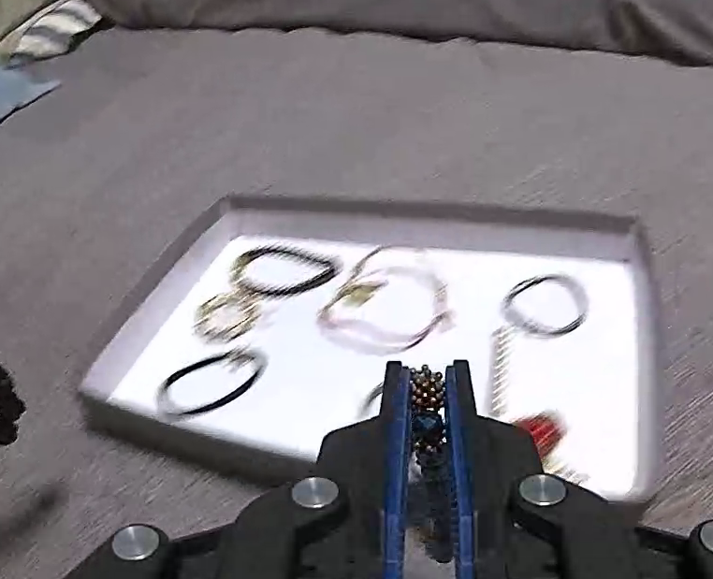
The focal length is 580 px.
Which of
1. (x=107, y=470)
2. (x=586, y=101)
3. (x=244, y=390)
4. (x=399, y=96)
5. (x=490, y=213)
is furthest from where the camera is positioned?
(x=399, y=96)

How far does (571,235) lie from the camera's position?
336 mm

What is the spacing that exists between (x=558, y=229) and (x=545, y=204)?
0.07 metres

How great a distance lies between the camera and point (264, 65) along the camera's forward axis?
694mm

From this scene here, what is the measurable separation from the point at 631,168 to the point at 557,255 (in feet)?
0.47

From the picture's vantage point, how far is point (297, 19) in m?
0.79

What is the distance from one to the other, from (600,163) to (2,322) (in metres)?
0.49

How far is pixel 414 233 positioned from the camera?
37.4 centimetres

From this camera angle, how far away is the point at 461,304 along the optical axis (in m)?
0.33

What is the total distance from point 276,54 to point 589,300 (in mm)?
571

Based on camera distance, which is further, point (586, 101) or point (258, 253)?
point (586, 101)

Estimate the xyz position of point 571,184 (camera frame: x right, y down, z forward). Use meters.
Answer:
(0.165, -0.080, 0.417)

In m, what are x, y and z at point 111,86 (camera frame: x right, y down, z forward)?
(-0.360, -0.282, 0.741)

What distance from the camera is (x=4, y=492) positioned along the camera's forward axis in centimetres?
26.2

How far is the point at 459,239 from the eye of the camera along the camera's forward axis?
1.197ft

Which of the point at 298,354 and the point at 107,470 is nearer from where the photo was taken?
the point at 107,470

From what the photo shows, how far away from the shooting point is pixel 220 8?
2.765ft

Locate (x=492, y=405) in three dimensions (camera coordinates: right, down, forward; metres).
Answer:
(0.066, 0.058, 0.275)

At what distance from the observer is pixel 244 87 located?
653 millimetres

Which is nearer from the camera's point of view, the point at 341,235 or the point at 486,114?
the point at 341,235

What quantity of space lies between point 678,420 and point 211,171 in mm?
426

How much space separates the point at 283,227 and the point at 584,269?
0.21 meters

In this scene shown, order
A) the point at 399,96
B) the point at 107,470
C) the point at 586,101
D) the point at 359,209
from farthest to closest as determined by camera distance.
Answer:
the point at 399,96, the point at 586,101, the point at 359,209, the point at 107,470
